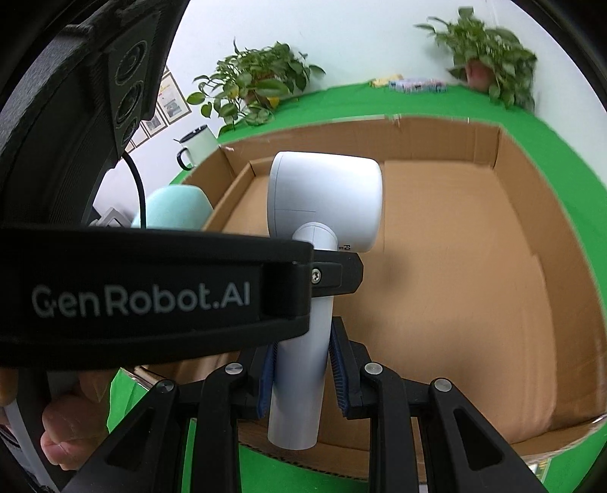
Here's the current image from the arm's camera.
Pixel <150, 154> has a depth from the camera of 139.9 centimetres.
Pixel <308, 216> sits 11.0 centimetres from the camera.
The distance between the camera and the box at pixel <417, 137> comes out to 24.4 centimetres.
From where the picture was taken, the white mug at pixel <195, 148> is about 43.5 centimetres away.
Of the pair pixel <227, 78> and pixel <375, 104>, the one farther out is pixel <227, 78>.
